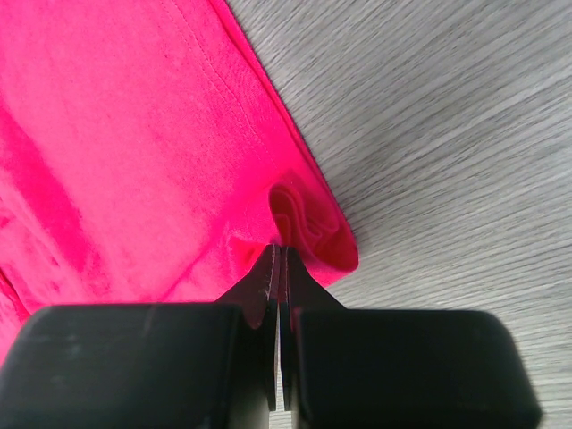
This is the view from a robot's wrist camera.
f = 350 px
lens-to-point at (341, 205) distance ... 0.153 m
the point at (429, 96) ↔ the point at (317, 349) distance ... 0.116 m
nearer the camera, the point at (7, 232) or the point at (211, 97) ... The point at (211, 97)
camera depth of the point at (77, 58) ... 0.197 m
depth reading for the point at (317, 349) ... 0.033 m
